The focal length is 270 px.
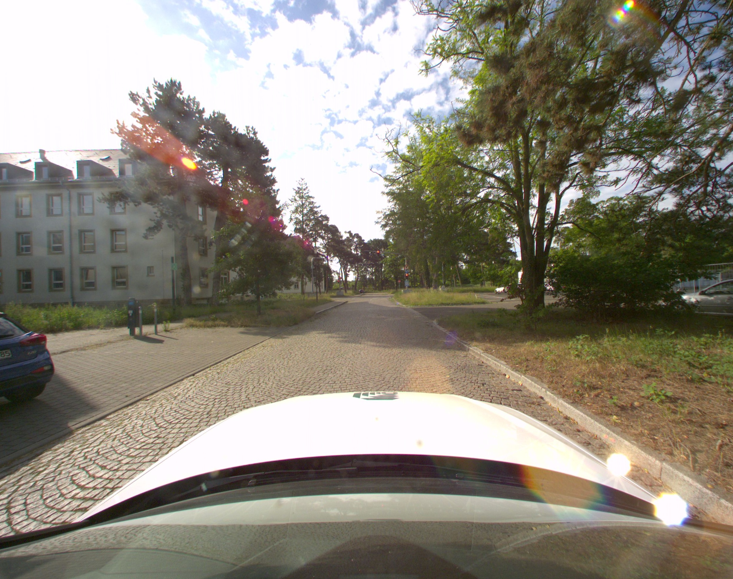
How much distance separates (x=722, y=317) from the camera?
7.96m

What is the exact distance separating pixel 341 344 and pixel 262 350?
2222 millimetres

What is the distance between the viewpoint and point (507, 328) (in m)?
7.90

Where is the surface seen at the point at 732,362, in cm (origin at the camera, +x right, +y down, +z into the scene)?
(499, 101, 379)

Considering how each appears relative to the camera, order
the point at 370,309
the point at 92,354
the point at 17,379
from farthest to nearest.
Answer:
1. the point at 370,309
2. the point at 92,354
3. the point at 17,379

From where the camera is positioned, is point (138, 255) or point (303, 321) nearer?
point (303, 321)

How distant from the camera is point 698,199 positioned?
269 inches

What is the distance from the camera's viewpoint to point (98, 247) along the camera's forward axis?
1008 inches

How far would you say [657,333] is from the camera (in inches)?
232

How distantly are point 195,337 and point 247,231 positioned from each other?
617cm

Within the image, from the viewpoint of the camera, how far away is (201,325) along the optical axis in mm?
12585

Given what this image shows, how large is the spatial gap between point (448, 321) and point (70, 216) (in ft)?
116

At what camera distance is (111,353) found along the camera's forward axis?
7549mm

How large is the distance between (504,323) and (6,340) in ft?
34.4

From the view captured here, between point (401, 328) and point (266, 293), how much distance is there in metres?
8.47

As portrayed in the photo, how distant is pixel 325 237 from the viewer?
67.1m

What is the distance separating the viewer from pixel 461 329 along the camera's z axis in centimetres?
854

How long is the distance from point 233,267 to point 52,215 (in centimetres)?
2579

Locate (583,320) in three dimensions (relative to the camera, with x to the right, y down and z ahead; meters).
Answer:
(7.24, 1.11, 9.37)

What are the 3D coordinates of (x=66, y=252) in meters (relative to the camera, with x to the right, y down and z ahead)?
(-28.50, -3.25, 25.65)

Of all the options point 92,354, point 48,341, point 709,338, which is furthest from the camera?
point 92,354

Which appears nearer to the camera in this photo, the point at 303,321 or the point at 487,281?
the point at 487,281

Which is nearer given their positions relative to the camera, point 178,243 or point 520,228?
point 520,228
